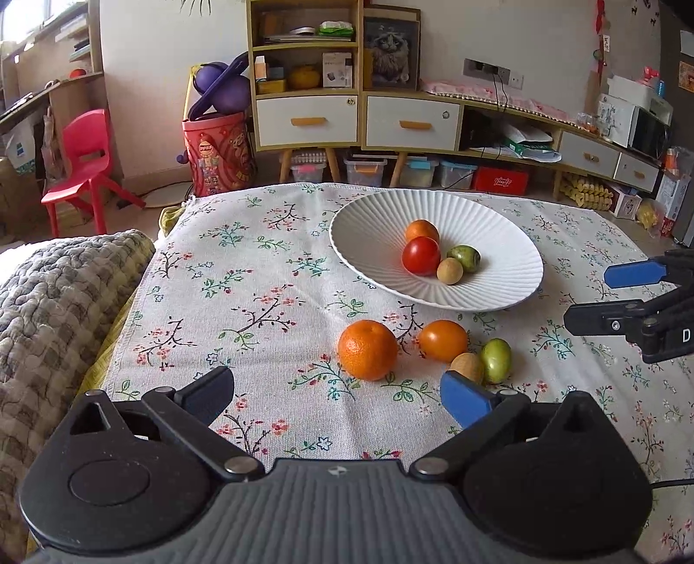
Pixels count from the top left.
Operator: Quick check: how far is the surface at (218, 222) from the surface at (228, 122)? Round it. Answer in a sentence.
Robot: The surface at (228, 122) lies at a distance from the surface at (218, 222) of about 88 centimetres.
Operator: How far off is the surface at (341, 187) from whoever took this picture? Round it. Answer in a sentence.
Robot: The distance between the lens and the surface at (341, 187) is 44 centimetres.
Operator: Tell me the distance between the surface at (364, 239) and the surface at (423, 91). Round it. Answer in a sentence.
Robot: The 3D distance between the surface at (364, 239) and the surface at (423, 91) comes to 111 centimetres.
